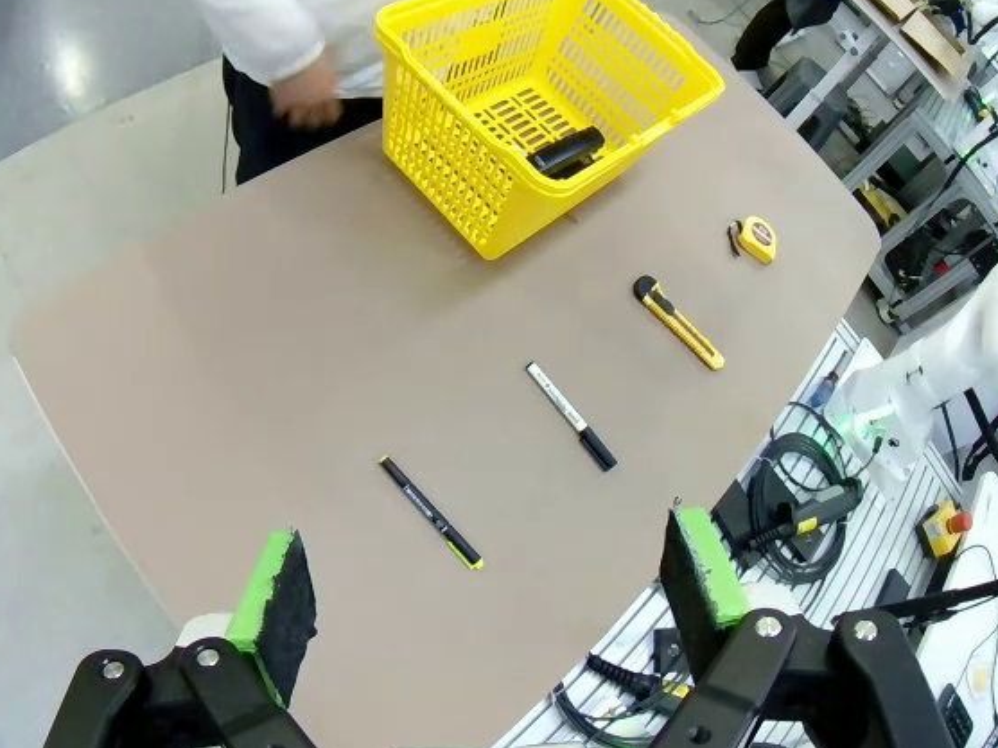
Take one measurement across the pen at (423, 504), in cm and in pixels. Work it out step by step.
True size: about 13.4 cm
Edges: (383, 457), (478, 567)
Apparent size = sqrt((478 - 383)^2 + (567 - 457)^2) = 145 px
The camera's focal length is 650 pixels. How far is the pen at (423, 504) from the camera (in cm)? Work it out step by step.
Depth = focal length * true size / apparent size = 650 * 13.4 / 145 = 60.1 cm
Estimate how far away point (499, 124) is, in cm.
79.7
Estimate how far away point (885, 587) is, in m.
0.862
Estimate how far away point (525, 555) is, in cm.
59.4
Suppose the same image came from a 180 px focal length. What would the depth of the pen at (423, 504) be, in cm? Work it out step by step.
Depth = focal length * true size / apparent size = 180 * 13.4 / 145 = 16.6 cm
